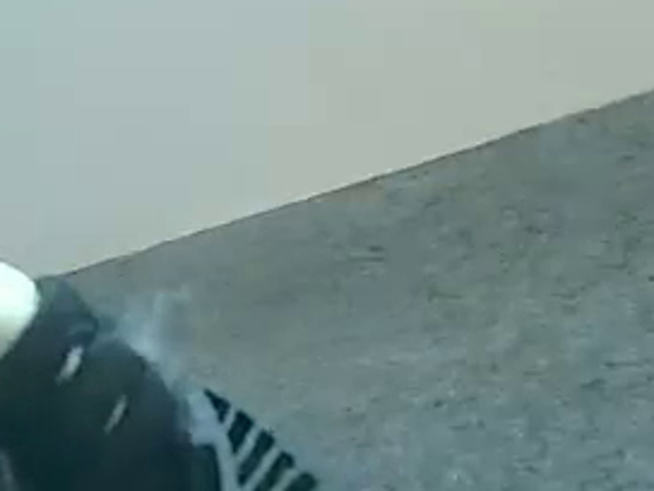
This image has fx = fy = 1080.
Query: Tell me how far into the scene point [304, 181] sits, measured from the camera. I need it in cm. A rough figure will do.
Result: 60 cm
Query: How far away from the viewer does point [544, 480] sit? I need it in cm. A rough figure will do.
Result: 39 cm
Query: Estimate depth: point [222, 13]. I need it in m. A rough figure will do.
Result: 0.55 m
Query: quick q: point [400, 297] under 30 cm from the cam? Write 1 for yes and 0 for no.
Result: 0
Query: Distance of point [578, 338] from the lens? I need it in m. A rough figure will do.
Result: 0.44 m
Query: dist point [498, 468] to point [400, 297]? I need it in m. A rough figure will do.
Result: 0.12 m
